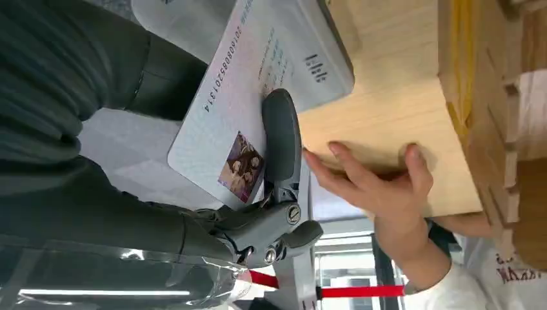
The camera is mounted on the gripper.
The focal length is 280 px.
Could you estimate how far the flat grey sensor seen at [313, 59] is from the camera in centimetres?
Approx. 17 centimetres
For this image, determine the depth of the spot at pixel [527, 152]. Report lengths in centimetres.
Approx. 16 centimetres
depth from camera for the spot at pixel [329, 39]
Report lengths in centimetres.
Approx. 16 centimetres
Guess how far the spot at pixel [311, 55] is from the lens. Report lengths in centimetres.
Approx. 16 centimetres
